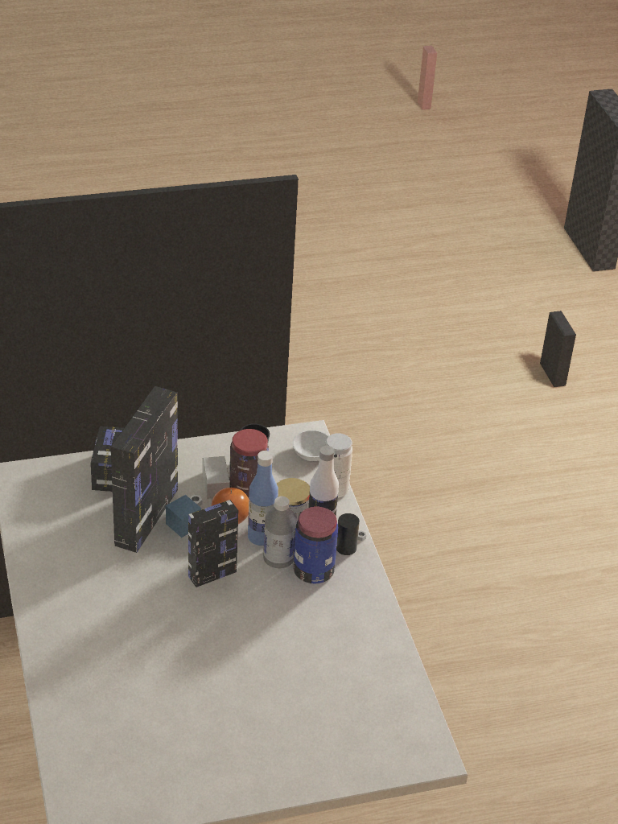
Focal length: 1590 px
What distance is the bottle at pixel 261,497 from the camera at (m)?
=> I'd estimate 3.28 m.
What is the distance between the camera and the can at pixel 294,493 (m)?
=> It's roughly 3.45 m from the lens.
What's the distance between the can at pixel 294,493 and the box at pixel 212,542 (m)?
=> Just about 0.30 m.
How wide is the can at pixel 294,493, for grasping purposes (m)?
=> Around 0.07 m, I'd say.
